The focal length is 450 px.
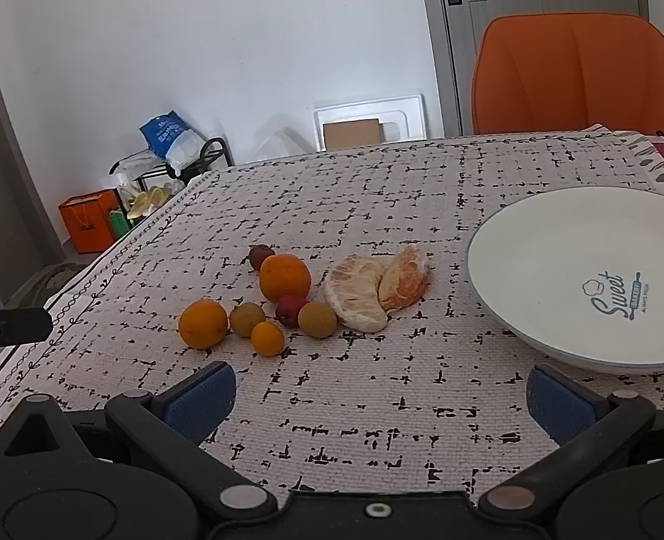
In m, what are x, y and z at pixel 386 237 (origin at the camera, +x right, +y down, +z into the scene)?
(0.049, -0.030, 0.414)

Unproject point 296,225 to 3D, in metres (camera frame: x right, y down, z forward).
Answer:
(-0.037, -0.045, 0.466)

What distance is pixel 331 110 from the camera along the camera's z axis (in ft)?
6.036

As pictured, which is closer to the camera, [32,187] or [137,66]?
[137,66]

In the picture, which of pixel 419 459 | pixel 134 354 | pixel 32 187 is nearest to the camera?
pixel 419 459

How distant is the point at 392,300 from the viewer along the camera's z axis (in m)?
0.322

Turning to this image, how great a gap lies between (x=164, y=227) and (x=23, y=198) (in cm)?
246.0

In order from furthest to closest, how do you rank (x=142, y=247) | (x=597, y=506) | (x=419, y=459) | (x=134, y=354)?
(x=142, y=247) → (x=134, y=354) → (x=419, y=459) → (x=597, y=506)

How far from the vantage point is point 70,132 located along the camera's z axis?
7.435ft

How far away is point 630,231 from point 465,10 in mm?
1514

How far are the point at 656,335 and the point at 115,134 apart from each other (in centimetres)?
253.5

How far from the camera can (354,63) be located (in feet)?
5.637

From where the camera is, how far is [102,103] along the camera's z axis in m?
2.118

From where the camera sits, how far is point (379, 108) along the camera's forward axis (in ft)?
5.801

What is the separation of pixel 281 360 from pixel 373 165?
1.123ft

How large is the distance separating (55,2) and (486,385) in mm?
2720

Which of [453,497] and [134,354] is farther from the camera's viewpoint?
[134,354]

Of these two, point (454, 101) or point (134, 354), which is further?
point (454, 101)

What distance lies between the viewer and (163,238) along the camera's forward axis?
1.788 feet

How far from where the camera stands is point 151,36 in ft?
6.082

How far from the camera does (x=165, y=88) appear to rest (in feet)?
6.538

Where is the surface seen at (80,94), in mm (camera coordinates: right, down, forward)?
(-1415, -941, 2115)

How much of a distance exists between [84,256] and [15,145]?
2.716 feet
